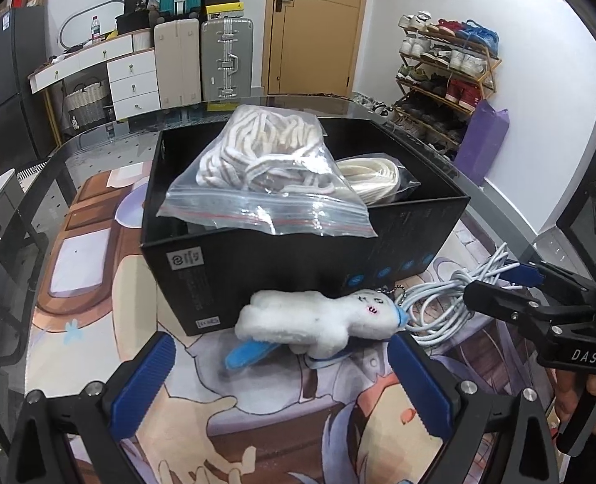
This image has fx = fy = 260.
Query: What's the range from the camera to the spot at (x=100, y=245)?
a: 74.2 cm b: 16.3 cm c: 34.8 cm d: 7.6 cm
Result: b
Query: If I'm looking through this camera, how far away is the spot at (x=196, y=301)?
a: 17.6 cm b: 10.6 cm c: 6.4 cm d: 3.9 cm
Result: b
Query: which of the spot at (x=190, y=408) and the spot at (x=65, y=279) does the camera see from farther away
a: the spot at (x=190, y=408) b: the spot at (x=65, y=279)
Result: b
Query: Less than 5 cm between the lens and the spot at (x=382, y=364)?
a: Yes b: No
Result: b
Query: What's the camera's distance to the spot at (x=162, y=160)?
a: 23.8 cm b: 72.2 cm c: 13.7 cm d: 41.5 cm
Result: c
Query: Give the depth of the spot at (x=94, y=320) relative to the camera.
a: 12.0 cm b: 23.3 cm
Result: a
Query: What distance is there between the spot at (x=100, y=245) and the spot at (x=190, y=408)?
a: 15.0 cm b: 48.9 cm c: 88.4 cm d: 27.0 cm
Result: a
